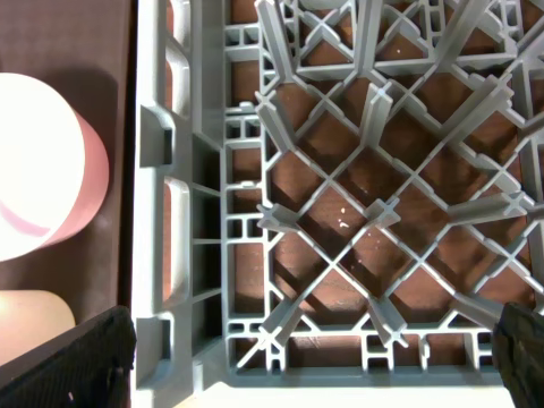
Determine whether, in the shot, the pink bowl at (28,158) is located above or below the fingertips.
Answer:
Above
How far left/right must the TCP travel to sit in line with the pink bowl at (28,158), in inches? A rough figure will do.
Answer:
Left: 8 in
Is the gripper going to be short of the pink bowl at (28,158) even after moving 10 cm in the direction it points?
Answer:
Yep
